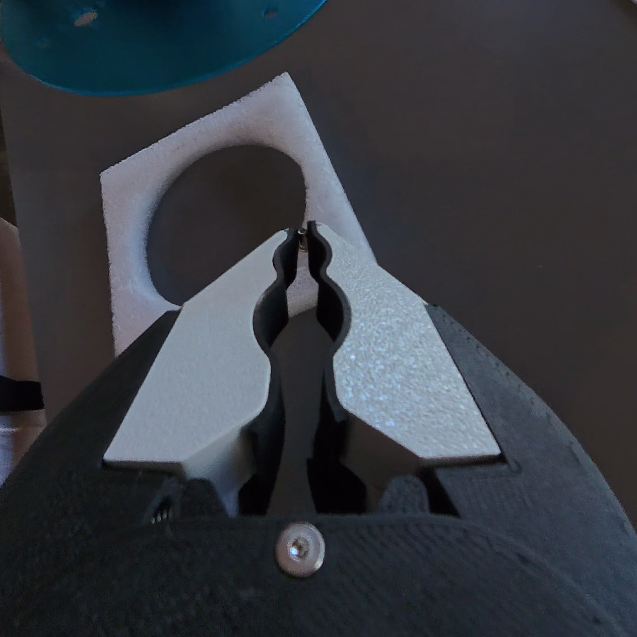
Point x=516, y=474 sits 7cm from the camera.
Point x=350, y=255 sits 11cm from the camera.
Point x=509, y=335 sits 14cm from the camera.
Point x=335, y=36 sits 20cm from the camera.
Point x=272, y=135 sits 19cm from the camera.
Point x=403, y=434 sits 7cm from the camera.
